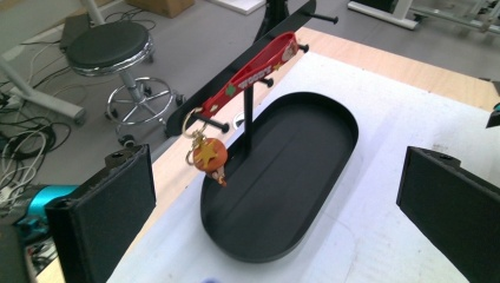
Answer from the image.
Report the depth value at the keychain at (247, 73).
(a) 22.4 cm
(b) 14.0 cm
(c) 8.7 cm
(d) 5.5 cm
(a) 22.4 cm
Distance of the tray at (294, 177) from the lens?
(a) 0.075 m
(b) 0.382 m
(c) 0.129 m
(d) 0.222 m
(b) 0.382 m
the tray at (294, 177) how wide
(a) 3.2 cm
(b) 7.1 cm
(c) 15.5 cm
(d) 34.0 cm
(c) 15.5 cm
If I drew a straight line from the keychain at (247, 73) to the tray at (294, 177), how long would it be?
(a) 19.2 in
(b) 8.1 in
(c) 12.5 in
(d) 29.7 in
(b) 8.1 in
